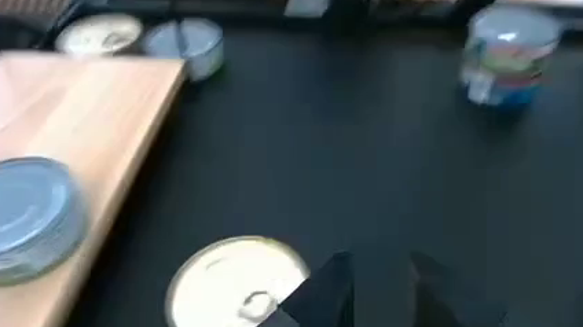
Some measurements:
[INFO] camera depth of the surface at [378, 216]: 0.37 metres
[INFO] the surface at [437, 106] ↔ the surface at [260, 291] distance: 0.31 metres
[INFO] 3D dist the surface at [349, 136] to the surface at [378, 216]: 0.11 metres
